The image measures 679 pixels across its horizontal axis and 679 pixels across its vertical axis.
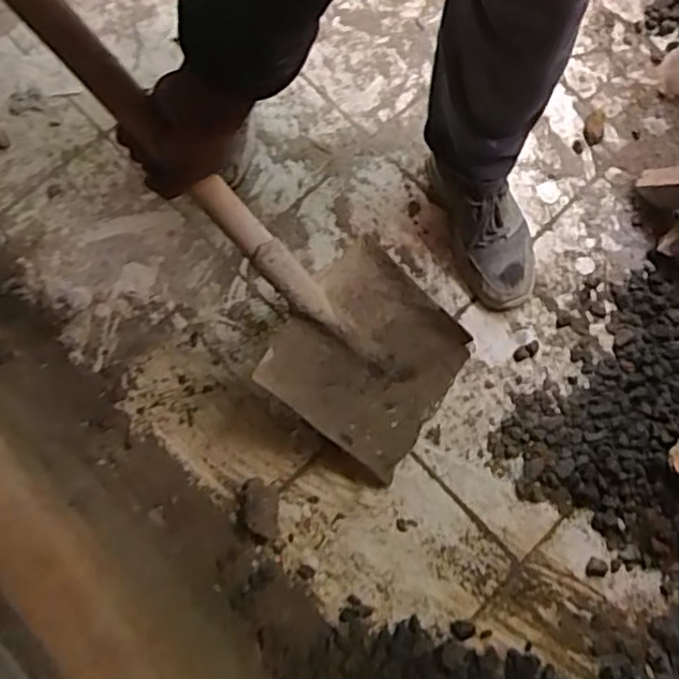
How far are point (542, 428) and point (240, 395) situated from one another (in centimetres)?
42.5

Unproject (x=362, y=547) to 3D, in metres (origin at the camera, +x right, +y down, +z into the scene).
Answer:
(0.032, 0.274, 0.913)

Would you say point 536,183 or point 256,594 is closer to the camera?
point 256,594

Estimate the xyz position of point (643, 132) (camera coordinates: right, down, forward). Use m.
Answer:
(0.482, -0.328, 1.001)

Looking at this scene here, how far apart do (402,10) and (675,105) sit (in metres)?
0.470

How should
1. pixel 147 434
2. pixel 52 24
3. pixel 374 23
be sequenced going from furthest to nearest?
pixel 374 23
pixel 147 434
pixel 52 24

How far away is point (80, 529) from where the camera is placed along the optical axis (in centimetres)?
76.2

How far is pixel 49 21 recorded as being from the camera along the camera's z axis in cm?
47.9

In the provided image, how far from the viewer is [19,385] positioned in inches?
36.43

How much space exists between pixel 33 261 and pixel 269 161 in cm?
37.4

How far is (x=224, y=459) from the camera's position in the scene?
37.22 inches

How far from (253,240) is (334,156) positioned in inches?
15.87

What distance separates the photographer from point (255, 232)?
67.7 cm

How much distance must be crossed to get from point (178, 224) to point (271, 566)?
1.658ft

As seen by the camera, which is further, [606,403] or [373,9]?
[373,9]

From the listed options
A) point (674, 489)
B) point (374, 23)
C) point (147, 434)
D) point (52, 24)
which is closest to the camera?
point (52, 24)

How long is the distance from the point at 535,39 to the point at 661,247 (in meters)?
0.480

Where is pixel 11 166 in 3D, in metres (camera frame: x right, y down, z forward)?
(-0.495, -0.265, 1.039)

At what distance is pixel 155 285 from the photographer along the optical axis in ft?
3.279

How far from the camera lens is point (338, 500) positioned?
926 millimetres

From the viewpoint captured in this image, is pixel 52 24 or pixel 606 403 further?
pixel 606 403

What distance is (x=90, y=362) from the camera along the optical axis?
3.200ft

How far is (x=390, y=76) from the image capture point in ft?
3.429
